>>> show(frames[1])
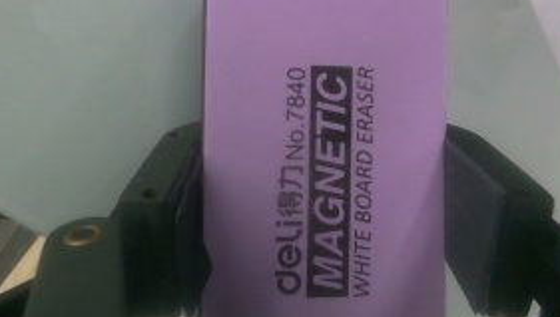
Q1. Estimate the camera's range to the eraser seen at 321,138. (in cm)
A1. 8.4

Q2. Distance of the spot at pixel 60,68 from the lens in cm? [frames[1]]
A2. 9.8

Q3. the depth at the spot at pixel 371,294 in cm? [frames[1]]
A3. 8.5

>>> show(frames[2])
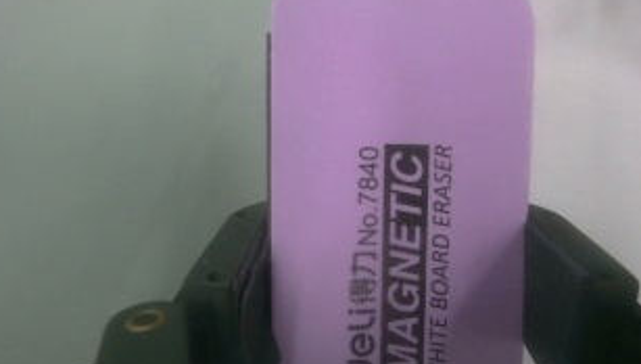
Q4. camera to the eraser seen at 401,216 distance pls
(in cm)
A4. 8.3

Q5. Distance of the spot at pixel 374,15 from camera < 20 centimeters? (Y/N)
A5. Y.

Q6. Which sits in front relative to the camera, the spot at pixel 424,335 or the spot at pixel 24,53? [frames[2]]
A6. spot at pixel 424,335

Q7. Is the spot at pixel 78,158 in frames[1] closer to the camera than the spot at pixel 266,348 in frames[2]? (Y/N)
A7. N.

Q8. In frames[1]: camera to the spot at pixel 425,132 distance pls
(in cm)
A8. 8.6

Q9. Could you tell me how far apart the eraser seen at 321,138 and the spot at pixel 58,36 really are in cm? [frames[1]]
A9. 6.5

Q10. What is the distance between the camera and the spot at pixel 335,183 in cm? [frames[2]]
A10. 8.3

